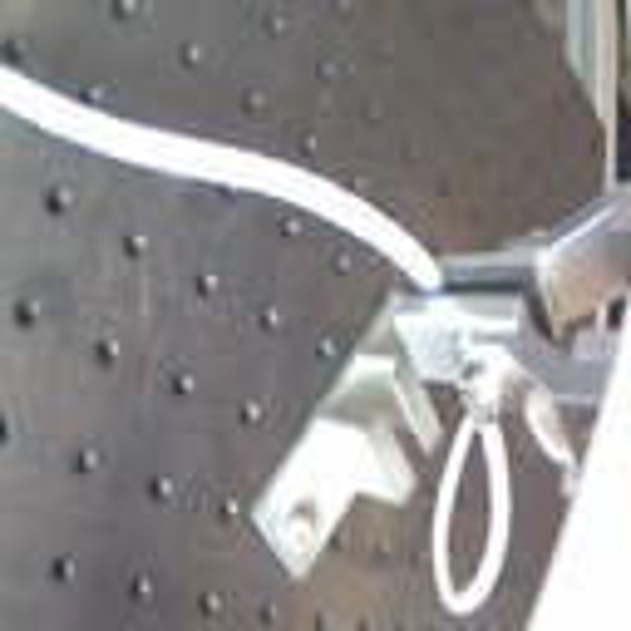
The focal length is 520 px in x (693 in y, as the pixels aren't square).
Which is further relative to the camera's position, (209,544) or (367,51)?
(367,51)

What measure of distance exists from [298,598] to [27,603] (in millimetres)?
96

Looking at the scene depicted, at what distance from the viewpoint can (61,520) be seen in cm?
13.3

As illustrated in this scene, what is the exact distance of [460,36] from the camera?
0.25 metres

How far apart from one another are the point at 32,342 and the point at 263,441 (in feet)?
0.26

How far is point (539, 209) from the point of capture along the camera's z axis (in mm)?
292

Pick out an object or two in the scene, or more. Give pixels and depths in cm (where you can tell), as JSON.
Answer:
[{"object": "fixture", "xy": [347, 455], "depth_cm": 18.3}, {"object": "cable", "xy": [224, 175]}]

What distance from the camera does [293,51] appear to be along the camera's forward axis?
0.596ft

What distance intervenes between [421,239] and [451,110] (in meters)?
0.06

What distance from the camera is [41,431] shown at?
130 millimetres

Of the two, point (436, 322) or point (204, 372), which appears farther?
point (204, 372)

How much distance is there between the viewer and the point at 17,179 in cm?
12.5

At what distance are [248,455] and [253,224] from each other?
58 mm

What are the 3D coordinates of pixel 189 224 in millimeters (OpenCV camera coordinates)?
(-38, -22, 158)

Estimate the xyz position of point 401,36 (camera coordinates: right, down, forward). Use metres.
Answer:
(0.040, -0.094, 0.218)

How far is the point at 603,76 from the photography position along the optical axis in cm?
41.2

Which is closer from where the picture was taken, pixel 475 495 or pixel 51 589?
pixel 51 589

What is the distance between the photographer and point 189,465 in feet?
0.52
